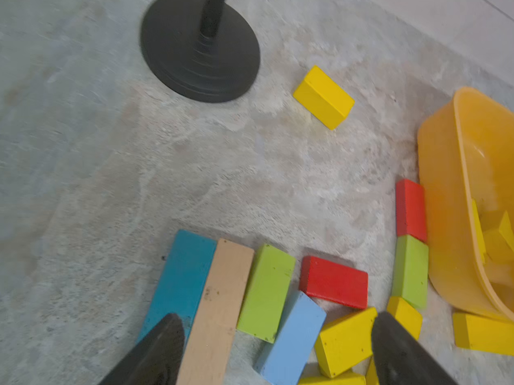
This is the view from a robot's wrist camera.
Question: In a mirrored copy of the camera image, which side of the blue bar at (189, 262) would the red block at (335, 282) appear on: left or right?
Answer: Left

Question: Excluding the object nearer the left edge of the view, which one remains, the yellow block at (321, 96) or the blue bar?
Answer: The yellow block

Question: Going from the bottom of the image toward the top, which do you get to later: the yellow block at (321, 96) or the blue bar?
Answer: The yellow block

